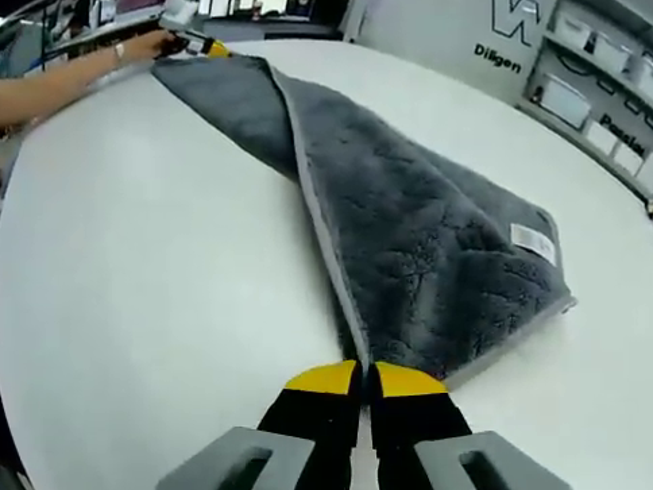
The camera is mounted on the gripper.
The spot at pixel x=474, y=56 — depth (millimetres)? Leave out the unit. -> 1892
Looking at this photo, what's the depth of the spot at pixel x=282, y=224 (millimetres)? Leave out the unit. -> 181
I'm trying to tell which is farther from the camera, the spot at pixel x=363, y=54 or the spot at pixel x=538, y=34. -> spot at pixel x=538, y=34
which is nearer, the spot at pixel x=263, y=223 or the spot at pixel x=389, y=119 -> spot at pixel x=263, y=223
